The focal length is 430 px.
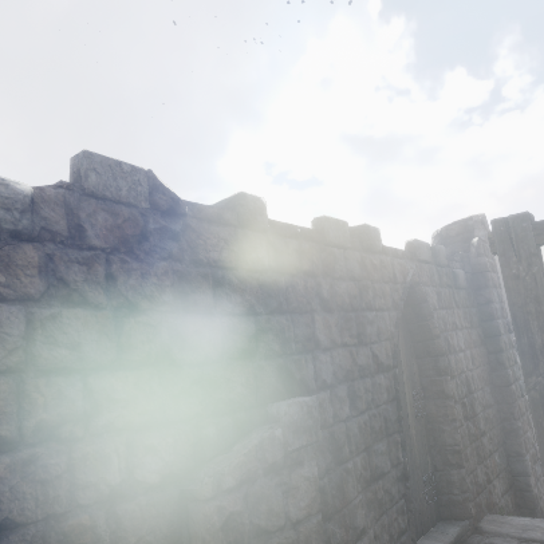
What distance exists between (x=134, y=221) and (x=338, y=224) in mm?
2890

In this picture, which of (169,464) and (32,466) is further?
(169,464)

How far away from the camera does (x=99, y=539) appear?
2488 mm

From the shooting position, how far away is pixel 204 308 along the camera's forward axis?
356 cm

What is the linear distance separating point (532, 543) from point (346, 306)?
5.05 m

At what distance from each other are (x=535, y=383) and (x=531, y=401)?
0.49 ft

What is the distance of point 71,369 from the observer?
258 cm

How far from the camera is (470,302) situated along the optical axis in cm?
978

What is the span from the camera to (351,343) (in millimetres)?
5365

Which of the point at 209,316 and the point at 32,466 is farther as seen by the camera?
the point at 209,316

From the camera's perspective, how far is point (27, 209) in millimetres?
2588

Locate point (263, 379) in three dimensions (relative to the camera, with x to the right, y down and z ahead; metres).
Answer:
(-0.09, 0.99, 3.88)

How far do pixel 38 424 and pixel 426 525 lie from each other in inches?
261

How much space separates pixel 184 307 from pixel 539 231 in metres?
3.01

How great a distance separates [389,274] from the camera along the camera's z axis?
257 inches

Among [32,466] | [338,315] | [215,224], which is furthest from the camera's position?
[338,315]

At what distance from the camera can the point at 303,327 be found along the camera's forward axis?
4586 millimetres

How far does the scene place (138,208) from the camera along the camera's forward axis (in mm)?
3269

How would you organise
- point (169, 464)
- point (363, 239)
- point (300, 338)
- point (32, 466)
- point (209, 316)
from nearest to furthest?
point (32, 466)
point (169, 464)
point (209, 316)
point (300, 338)
point (363, 239)

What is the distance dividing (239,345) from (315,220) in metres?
2.15

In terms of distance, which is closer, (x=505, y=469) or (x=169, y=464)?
(x=169, y=464)

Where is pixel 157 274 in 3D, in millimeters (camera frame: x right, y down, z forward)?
(-898, 19, 3270)

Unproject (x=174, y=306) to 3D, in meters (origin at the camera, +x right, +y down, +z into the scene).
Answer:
(-0.78, 0.27, 3.34)
